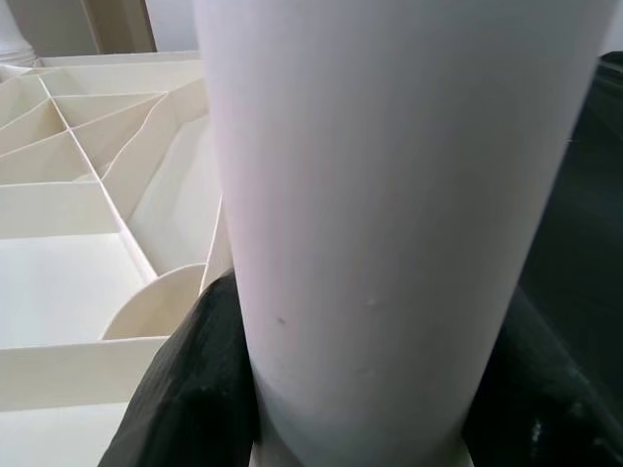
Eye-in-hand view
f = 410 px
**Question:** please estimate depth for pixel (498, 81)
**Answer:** 0.043 m.

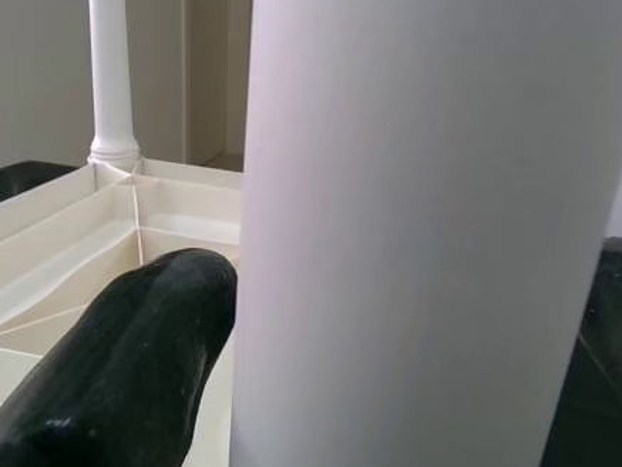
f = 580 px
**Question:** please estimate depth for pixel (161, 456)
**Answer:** 0.071 m.

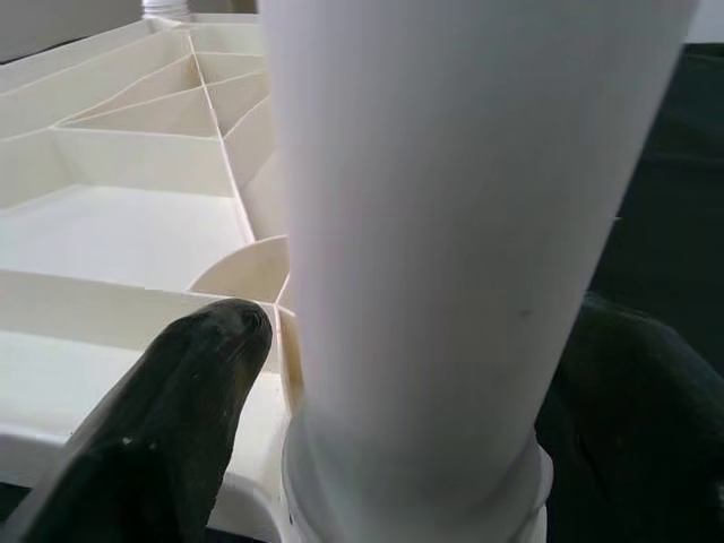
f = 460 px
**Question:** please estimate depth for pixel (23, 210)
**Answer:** 0.231 m.

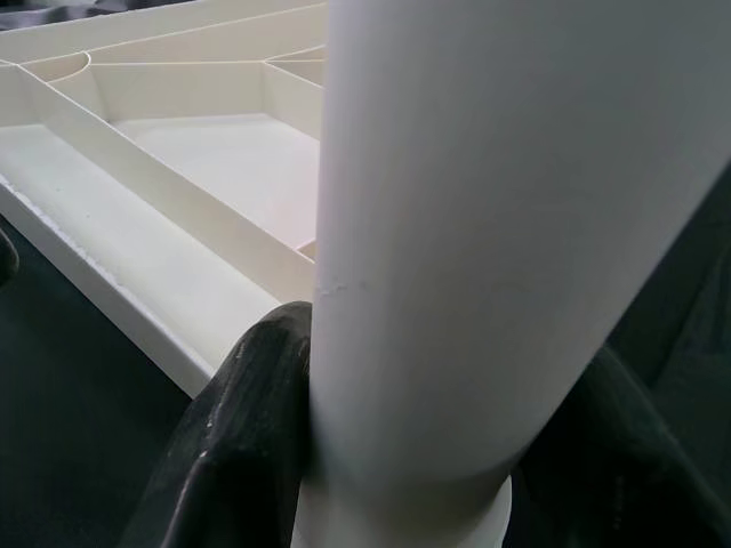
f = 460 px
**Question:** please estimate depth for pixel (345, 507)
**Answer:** 0.067 m.

